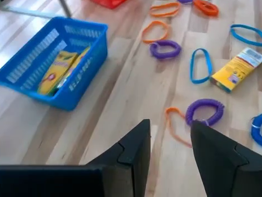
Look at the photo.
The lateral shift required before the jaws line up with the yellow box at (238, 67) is 12 centimetres to the right.
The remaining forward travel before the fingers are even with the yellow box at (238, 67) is 18 centimetres.
